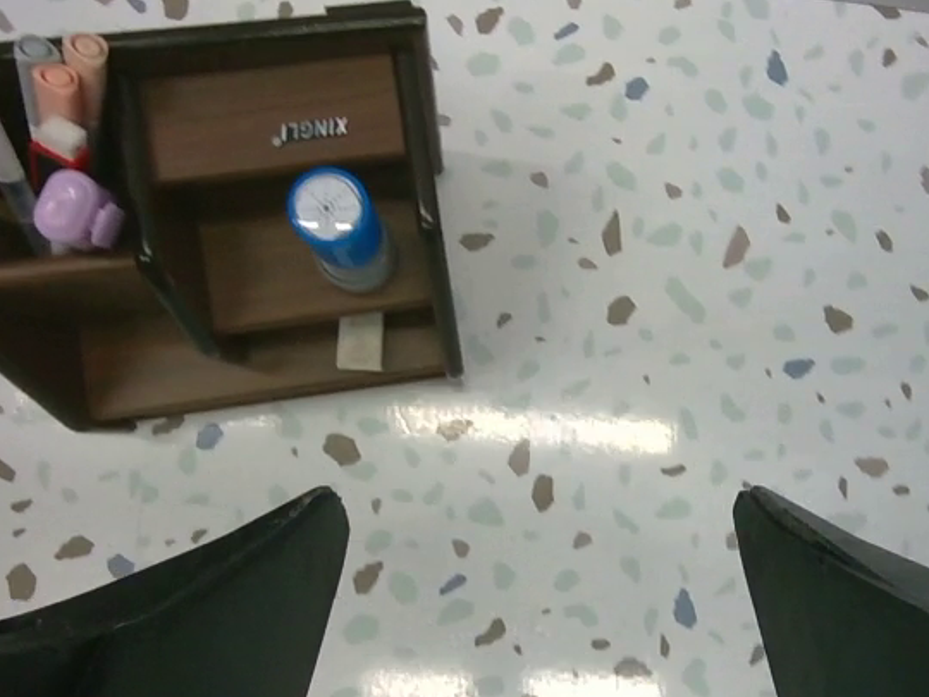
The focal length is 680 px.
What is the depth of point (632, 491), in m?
0.383
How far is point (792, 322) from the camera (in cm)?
40.0
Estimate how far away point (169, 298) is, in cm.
25.4
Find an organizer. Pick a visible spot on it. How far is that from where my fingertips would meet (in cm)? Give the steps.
Where the fingertips would meet: at (537, 498), depth ≈ 14.9 cm
Organizer: at (210, 310), depth ≈ 28.1 cm
Ahead = object depth − fingertip depth = 28.1 − 14.9 = 13.2 cm
Right of the fingertips ≈ -13.8 cm
Down from the fingertips ≈ -6.2 cm
Straight-line distance = √(ahead² + right² + down²) = √(13.2² + (-13.8)² + (-6.2)²) = 20.1 cm
